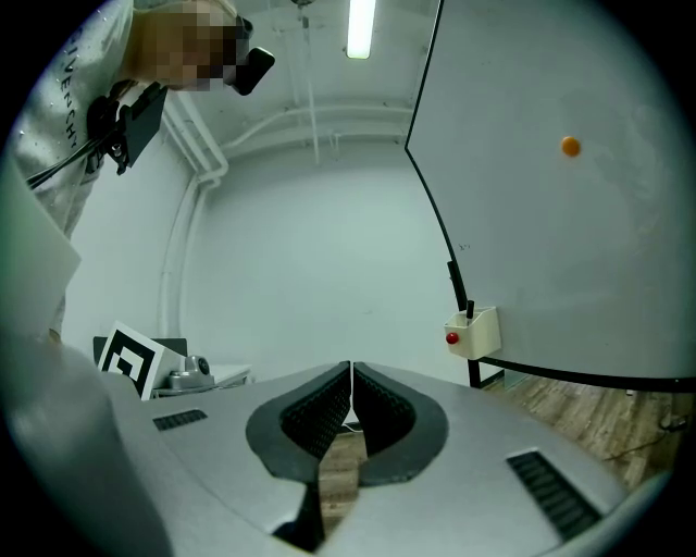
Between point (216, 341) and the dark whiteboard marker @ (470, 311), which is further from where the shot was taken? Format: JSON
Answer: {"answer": "point (216, 341)"}
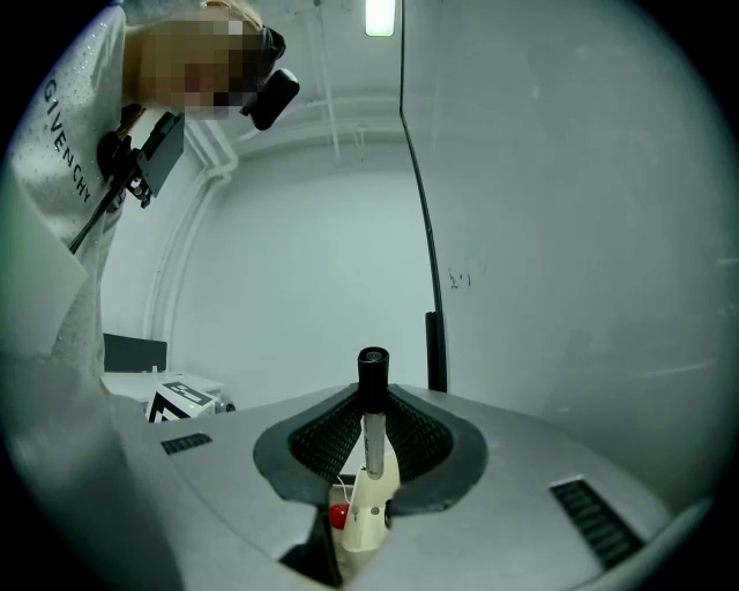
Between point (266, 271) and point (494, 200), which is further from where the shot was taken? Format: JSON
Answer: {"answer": "point (266, 271)"}
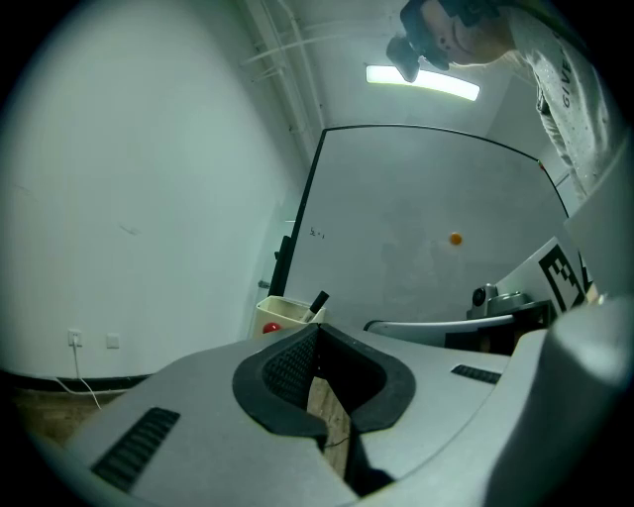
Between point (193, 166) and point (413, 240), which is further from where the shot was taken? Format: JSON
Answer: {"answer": "point (193, 166)"}
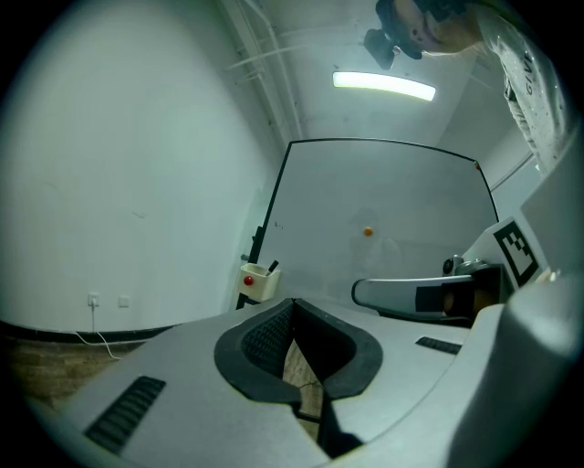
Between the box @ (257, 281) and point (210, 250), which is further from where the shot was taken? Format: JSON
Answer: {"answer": "point (210, 250)"}
